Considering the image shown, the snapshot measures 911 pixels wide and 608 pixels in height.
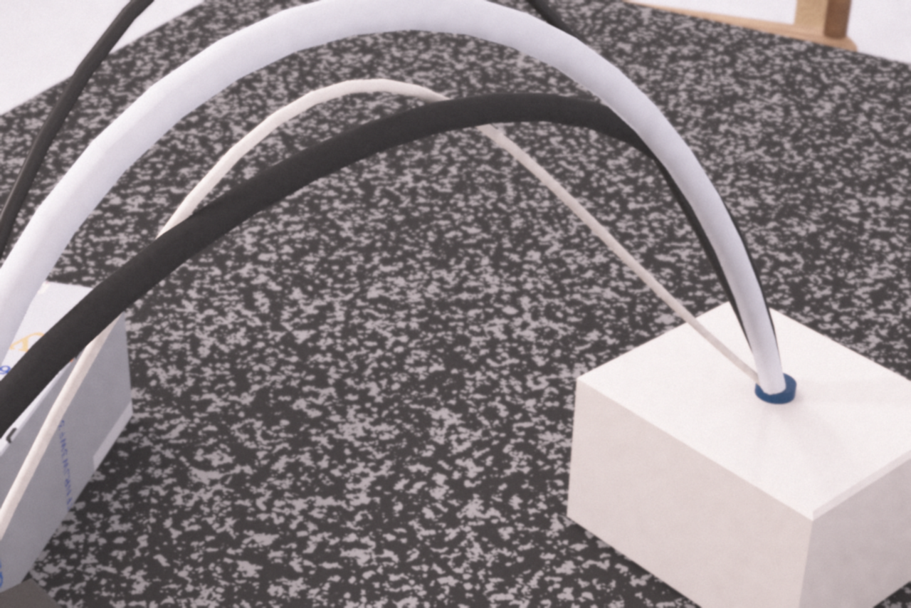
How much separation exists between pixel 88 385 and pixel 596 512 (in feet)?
0.706

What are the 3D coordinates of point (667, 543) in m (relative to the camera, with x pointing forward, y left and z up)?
(0.704, -0.083, -0.093)

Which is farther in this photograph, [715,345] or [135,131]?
[715,345]

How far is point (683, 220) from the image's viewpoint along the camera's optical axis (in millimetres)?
972

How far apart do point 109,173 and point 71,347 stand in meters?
0.056

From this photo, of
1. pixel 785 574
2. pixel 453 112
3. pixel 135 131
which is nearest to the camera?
pixel 135 131

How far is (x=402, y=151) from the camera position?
1.034m

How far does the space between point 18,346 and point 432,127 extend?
0.990 ft

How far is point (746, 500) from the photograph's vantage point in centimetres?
66.1

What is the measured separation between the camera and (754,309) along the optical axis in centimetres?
63.8

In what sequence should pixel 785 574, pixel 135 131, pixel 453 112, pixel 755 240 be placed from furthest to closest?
1. pixel 755 240
2. pixel 785 574
3. pixel 453 112
4. pixel 135 131

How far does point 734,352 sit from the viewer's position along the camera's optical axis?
0.728 m

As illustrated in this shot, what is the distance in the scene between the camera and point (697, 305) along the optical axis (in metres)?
0.897

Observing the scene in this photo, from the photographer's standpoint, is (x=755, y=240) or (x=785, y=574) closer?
(x=785, y=574)

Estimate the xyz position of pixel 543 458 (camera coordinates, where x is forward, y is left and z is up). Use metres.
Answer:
(0.785, -0.038, -0.067)

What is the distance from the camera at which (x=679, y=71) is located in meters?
1.139

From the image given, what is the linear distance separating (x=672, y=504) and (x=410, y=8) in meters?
0.328

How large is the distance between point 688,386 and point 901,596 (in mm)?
119

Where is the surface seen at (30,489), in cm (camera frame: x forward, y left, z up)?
(70.2, 16.5, -7.2)

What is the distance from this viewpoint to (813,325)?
884 mm

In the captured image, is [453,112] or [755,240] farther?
[755,240]

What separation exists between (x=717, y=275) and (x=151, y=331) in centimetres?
32.1

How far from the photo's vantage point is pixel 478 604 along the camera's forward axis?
702 millimetres
